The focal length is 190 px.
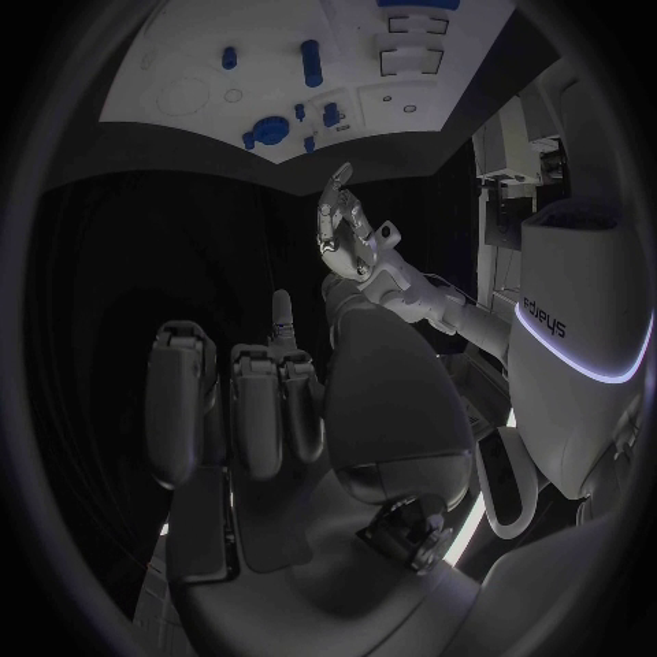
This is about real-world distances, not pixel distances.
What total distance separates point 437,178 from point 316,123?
126.7 cm

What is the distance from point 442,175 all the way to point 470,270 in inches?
24.48

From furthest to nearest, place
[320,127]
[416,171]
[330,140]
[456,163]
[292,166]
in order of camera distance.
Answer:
[456,163] > [416,171] > [292,166] > [330,140] > [320,127]

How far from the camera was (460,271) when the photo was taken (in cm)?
117.9

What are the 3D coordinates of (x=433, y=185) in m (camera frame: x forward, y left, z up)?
(1.043, -0.791, 0.826)

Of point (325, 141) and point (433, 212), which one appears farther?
point (433, 212)

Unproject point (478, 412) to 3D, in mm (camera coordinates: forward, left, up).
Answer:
(2191, -2445, -1081)

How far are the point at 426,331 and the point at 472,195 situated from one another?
0.970m

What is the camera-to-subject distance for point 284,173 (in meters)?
0.470

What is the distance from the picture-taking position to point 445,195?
104.7 cm

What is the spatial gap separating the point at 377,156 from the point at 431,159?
0.179m

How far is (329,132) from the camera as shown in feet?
0.934

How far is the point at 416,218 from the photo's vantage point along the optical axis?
1130 millimetres

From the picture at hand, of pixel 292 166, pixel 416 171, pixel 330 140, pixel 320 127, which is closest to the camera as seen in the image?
pixel 320 127

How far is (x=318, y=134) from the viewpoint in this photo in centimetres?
29.0

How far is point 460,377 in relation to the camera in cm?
272.0

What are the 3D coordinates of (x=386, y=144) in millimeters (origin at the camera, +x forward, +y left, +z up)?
(350, -154, 361)

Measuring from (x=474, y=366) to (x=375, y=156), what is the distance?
335.2 centimetres

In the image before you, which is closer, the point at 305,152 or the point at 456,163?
the point at 305,152

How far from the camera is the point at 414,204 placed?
1.104 meters

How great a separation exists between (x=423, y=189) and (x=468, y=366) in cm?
274.4

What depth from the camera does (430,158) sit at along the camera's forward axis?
1.335 ft
